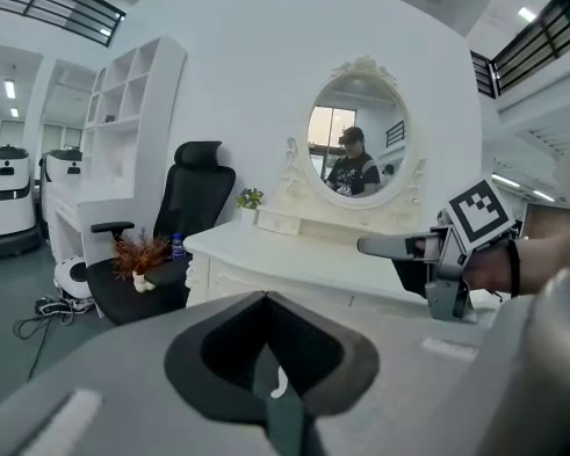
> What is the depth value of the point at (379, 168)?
70.5 cm
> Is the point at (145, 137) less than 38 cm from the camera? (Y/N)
N
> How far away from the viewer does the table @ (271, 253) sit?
51.0 cm
